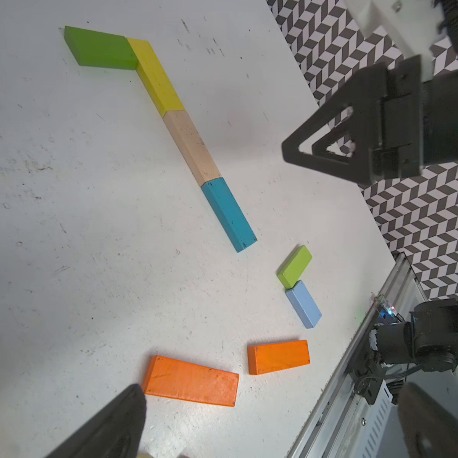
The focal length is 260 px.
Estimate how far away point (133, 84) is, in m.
0.308
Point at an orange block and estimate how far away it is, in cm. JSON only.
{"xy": [176, 379], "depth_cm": 22.9}
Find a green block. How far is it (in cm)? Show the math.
Location: (97, 48)
Edges: (97, 66), (103, 32)
Apparent span = √((103 - 97)² + (66 - 32)²) = 35 px
Real span ≈ 3.9 cm
Depth = focal length × real span / apparent span = 260 × 3.9 / 35 = 29.0 cm
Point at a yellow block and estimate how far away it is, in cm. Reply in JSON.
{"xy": [151, 72], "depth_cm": 31.4}
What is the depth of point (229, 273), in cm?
31.6
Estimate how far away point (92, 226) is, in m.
0.232
